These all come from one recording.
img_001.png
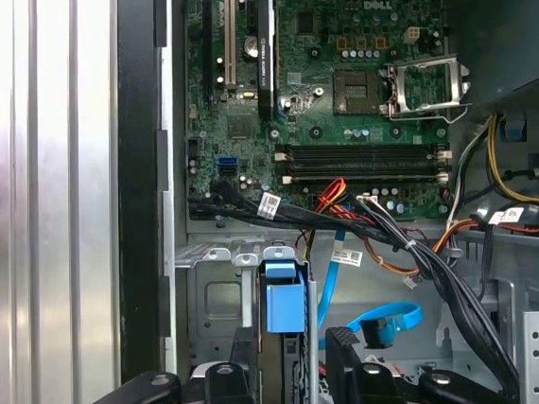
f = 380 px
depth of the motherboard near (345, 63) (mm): 352
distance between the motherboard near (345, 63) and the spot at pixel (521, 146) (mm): 191
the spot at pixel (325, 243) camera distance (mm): 362
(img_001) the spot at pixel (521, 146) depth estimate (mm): 364
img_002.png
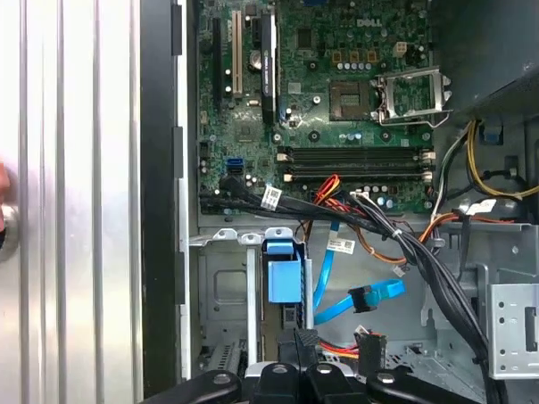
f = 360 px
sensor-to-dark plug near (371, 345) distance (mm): 202
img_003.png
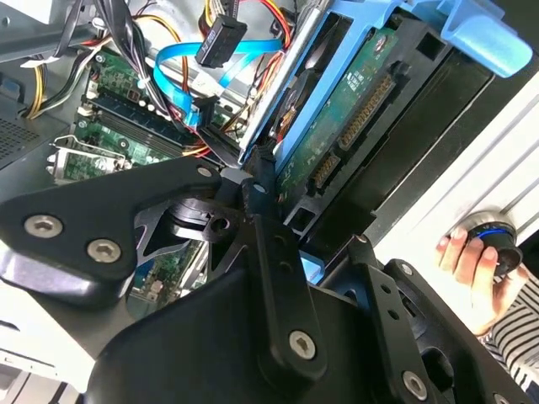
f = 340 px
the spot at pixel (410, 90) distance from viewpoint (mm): 101
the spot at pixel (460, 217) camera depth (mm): 410
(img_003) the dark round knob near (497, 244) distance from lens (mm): 372
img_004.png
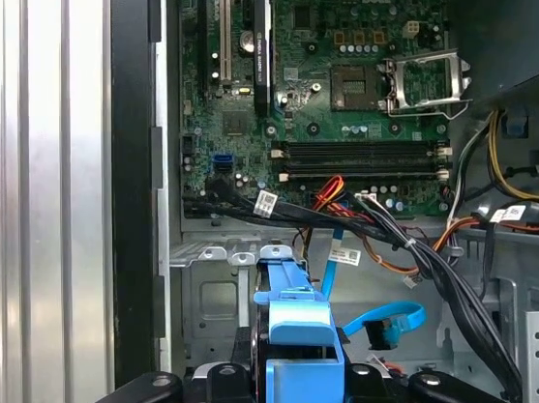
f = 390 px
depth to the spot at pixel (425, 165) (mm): 344
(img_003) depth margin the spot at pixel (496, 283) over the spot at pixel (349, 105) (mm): 310
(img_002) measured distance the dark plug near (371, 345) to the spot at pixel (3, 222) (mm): 364
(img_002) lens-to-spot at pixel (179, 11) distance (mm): 218
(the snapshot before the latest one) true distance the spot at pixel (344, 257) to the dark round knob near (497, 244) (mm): 351
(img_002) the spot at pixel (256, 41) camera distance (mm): 366
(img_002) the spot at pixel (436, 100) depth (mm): 348
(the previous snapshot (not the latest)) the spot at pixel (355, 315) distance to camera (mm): 87
